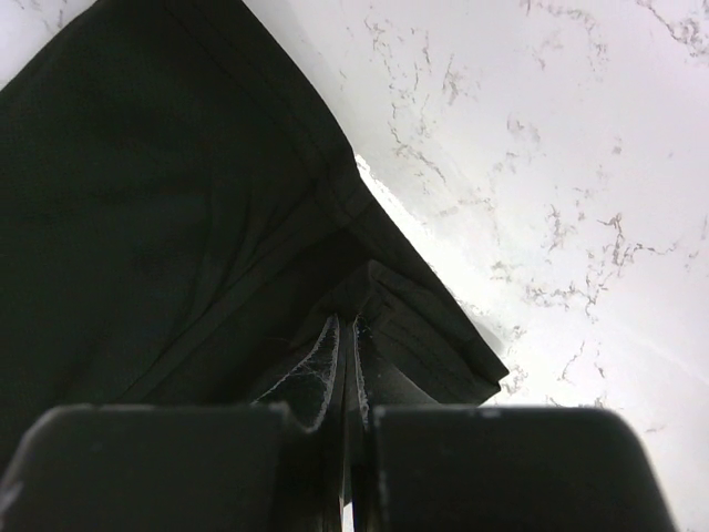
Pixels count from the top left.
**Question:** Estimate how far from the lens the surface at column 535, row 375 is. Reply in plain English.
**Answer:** Seen from the camera, the surface at column 535, row 375 lies at a depth of 8.2 in.

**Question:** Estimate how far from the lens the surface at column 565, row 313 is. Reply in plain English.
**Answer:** Seen from the camera, the surface at column 565, row 313 lies at a depth of 7.8 in.

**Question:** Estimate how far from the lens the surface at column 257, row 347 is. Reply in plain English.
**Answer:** Seen from the camera, the surface at column 257, row 347 lies at a depth of 7.0 in.

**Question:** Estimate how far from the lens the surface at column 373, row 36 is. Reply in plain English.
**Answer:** Seen from the camera, the surface at column 373, row 36 lies at a depth of 5.9 in.

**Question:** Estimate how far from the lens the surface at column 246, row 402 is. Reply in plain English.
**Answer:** Seen from the camera, the surface at column 246, row 402 lies at a depth of 7.2 in.

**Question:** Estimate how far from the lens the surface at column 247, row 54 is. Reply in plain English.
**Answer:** Seen from the camera, the surface at column 247, row 54 lies at a depth of 5.6 in.

